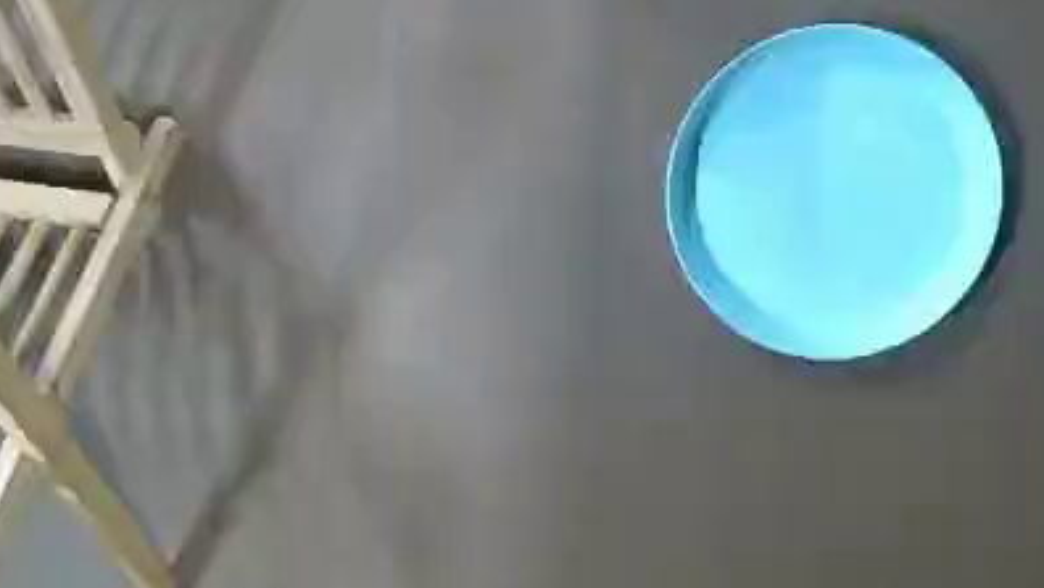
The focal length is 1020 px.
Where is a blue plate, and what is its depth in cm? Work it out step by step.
Pixel: (837, 159)
Endpoints: (834, 25), (834, 359)
Size in the image = 359 − 25 = 334 px
Actual size ≈ 18.8 cm
Distance from the camera = focal length × actual size / size in the image = 1020 × 18.8 / 334 = 57.4 cm
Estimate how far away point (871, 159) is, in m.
0.57
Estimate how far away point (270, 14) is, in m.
0.57
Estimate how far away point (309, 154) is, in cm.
58.3
